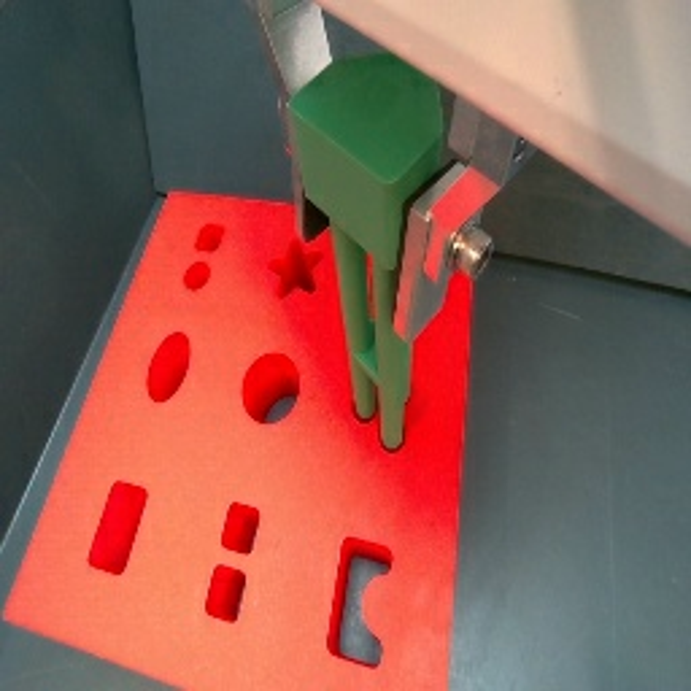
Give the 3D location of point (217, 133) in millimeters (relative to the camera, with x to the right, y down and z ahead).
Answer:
(-103, -138, 361)

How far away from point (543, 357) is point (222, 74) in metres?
0.30

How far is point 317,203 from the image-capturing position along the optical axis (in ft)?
0.46

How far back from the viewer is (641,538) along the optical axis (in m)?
0.25

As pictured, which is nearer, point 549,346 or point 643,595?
point 643,595

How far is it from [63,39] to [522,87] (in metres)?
0.36

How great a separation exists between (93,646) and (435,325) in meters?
0.23

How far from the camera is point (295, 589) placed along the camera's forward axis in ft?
0.69

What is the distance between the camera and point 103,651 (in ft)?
0.69

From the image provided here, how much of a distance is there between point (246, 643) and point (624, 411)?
0.25 metres

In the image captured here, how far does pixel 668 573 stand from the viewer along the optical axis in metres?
0.24

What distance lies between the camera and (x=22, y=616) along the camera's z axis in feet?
0.73

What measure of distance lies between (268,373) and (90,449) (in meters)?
0.11

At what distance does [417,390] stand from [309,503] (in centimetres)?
7.7

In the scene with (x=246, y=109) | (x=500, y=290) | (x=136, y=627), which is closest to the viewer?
(x=136, y=627)

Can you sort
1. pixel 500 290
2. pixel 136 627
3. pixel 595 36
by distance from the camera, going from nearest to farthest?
1. pixel 595 36
2. pixel 136 627
3. pixel 500 290

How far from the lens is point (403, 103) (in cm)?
12.0

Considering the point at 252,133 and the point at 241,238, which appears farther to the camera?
the point at 252,133

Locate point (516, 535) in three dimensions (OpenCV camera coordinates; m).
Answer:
(0.109, 0.085, 0.254)

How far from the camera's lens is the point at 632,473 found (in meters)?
0.26

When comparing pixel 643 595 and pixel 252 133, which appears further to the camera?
pixel 252 133

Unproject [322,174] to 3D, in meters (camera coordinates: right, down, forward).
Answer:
(-0.005, -0.040, 0.129)

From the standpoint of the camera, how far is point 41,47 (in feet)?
0.98
